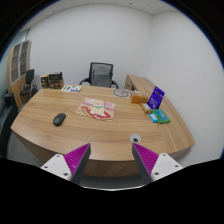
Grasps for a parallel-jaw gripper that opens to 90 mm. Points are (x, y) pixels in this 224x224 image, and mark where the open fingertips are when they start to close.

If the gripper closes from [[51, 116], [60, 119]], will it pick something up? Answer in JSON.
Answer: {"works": false, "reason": "finger_hits_object"}

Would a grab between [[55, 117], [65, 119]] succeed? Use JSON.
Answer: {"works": true}

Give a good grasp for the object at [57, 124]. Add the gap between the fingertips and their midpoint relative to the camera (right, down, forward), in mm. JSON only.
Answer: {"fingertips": [[52, 122], [61, 125]], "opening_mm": 75, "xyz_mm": [-327, 72, 438]}

